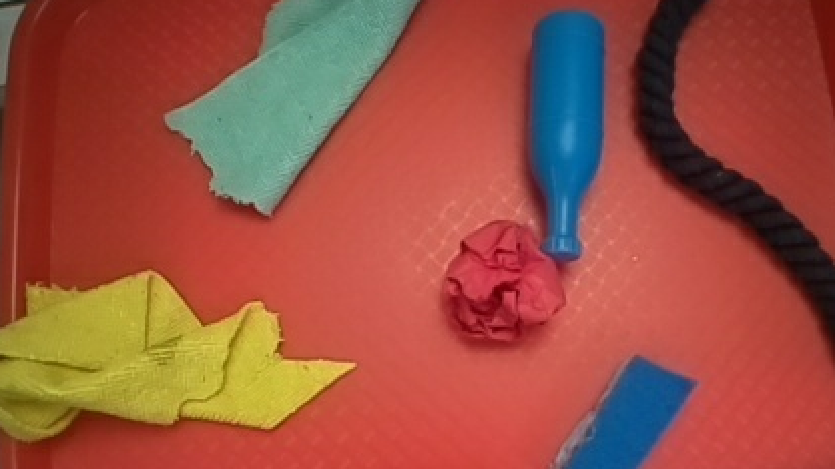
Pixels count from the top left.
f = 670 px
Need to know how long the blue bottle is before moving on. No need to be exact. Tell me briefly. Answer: The object referred to as the blue bottle is roughly 11 cm long.
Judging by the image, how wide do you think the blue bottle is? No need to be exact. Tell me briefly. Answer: A gripper closing on the blue bottle needs an opening of about 3 cm.
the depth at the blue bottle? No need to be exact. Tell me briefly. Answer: From the viewpoint of this photo, the blue bottle is 27 cm away.
